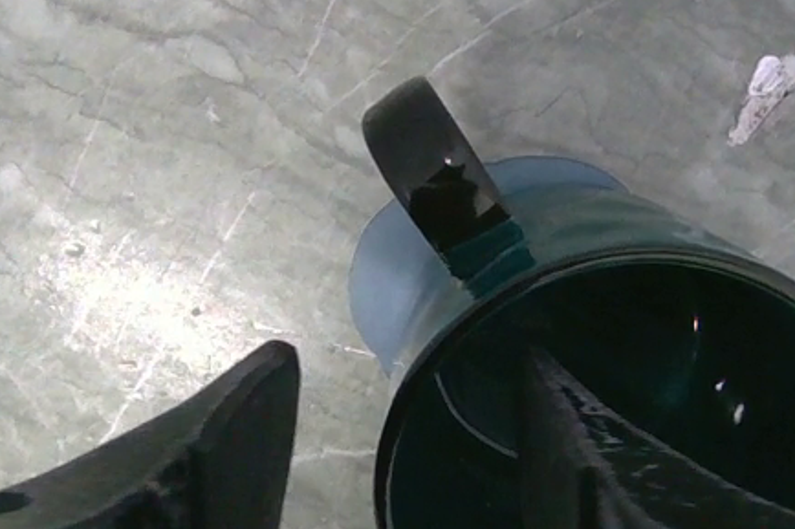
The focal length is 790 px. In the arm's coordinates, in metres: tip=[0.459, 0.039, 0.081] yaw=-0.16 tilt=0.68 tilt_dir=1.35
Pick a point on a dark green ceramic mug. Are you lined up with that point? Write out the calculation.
Dark green ceramic mug: at (515, 257)
Going straight down, the gripper lands at: (402, 278)
Gap right in the image ~ 0.019 m
Gap up in the image ~ 0.021 m
Image right, in the arm's axes = (cos(yaw), sin(yaw)) = (cos(-0.16), sin(-0.16)) = (0.987, -0.159)
Image up, in the arm's axes = (-sin(yaw), cos(yaw)) = (0.159, 0.987)
Move = gap right * image right + gap up * image up = 0.019 * (0.987, -0.159) + 0.021 * (0.159, 0.987) = (0.022, 0.018) m
New position = tip + move = (0.459, 0.039) + (0.022, 0.018) = (0.481, 0.057) m
Length of the move = sqrt(0.022**2 + 0.018**2) = 0.028 m
Lined up (within 0.02 m)? 0.028 >= 0.02, so no
